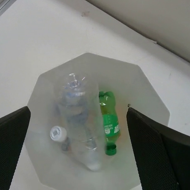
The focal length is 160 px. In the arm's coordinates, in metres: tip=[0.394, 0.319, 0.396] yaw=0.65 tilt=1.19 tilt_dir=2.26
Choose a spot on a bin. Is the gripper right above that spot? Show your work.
Bin: at (148, 102)
Where the gripper would land: (89, 129)
Error right in the image ~ 0.100 m
Error up in the image ~ 0.036 m
Image right, in the arm's axes = (cos(yaw), sin(yaw)) = (cos(0.65), sin(0.65)) = (0.796, 0.605)
Image up, in the arm's axes = (-sin(yaw), cos(yaw)) = (-0.605, 0.796)
Move = error right * image right + error up * image up = 0.100 * (0.796, 0.605) + 0.036 * (-0.605, 0.796) = (0.058, 0.089) m
Target = tip + move = (0.394, 0.319) + (0.058, 0.089) = (0.452, 0.408) m
Length of the move = sqrt(0.058**2 + 0.089**2) = 0.106 m
Lined up (within 0.02 m)? 0.106 >= 0.02, so no
